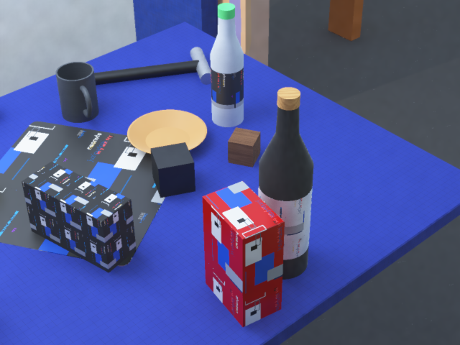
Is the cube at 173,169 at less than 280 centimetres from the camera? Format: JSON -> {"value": true}
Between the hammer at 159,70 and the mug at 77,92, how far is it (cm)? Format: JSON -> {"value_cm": 21}
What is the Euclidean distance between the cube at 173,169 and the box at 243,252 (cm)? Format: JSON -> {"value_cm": 33}
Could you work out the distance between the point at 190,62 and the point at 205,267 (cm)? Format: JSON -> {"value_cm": 61}
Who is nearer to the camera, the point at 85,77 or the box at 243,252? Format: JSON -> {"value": "box at 243,252"}
